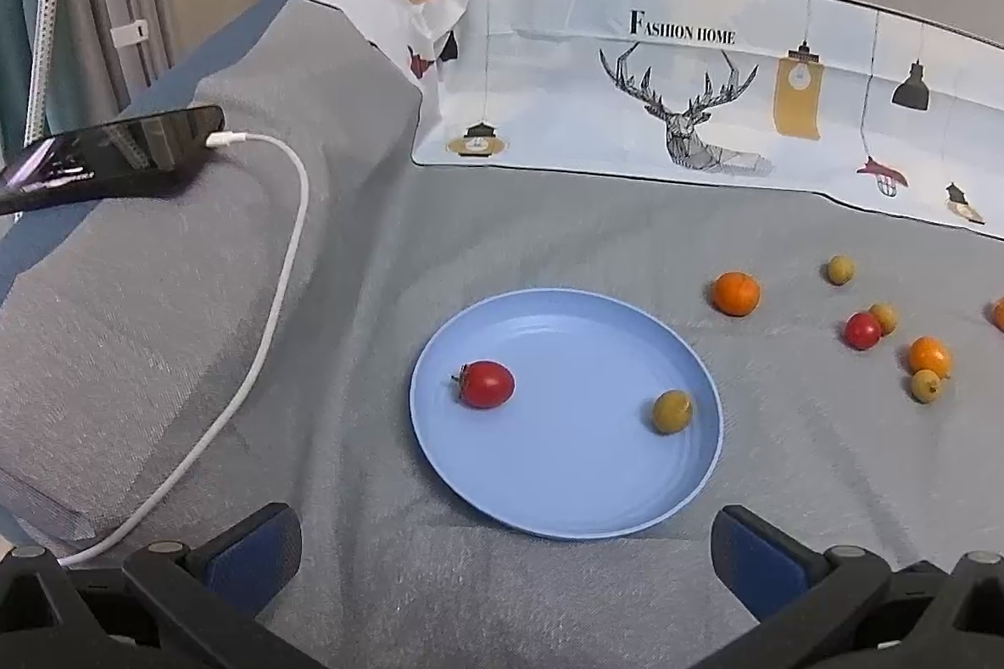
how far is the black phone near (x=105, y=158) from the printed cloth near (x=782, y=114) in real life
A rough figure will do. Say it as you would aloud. seventy-two centimetres
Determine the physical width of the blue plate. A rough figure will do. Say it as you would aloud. twenty centimetres
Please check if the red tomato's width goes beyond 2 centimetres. yes
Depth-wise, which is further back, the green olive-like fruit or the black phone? the green olive-like fruit
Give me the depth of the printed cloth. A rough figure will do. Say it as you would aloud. sixty-nine centimetres
